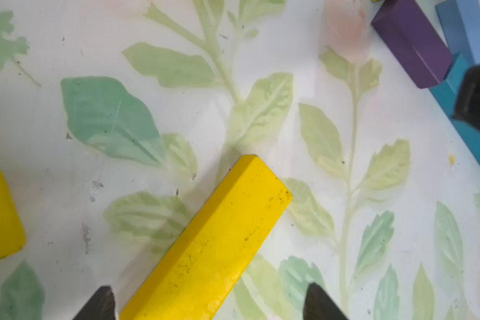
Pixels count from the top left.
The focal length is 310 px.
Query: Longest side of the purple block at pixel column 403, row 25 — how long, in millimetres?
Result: 66 millimetres.
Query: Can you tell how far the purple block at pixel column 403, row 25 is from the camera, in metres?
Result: 0.205 metres.
